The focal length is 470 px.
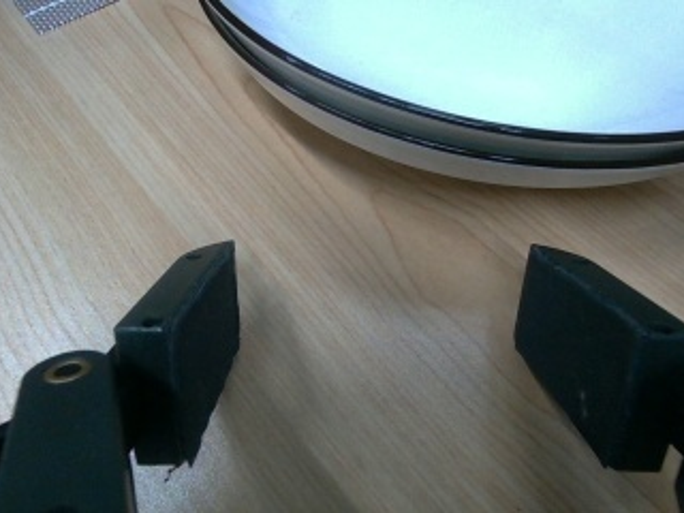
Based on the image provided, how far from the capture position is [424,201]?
0.124 meters

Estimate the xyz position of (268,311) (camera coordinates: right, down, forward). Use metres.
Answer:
(-0.017, 0.013, 0.108)

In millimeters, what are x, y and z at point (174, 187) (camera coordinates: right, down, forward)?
(-46, -19, 125)

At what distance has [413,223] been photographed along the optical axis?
0.395 feet

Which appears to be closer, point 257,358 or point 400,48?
point 257,358

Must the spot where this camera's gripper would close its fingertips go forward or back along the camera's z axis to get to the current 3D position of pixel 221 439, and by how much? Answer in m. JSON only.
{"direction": "back", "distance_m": 0.018}

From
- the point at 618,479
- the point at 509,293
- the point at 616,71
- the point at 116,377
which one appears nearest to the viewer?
the point at 116,377

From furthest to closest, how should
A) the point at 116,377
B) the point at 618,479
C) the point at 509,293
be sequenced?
1. the point at 509,293
2. the point at 618,479
3. the point at 116,377

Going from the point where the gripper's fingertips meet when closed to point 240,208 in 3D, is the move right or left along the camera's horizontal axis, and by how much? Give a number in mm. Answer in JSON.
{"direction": "left", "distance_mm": 33}

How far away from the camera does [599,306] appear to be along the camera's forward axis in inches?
2.77

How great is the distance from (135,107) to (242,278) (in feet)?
0.229

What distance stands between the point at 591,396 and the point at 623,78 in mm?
103

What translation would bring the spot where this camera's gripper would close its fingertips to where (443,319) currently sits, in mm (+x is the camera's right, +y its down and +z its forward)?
(17, 8, -5)

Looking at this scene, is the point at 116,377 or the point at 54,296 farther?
the point at 54,296

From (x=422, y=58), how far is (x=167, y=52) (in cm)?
8.3

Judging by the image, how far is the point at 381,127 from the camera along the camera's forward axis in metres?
0.093

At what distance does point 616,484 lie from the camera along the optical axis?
9.1 centimetres

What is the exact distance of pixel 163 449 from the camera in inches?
2.55

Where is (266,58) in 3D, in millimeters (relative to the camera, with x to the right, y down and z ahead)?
(-16, -42, 97)

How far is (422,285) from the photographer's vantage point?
11.2 centimetres

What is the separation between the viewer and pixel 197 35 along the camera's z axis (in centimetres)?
15.7

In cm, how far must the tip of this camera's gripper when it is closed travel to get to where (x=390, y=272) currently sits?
0.6

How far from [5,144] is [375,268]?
0.114m

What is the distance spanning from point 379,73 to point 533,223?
0.198ft

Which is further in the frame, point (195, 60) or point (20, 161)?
point (195, 60)

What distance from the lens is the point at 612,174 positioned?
92mm
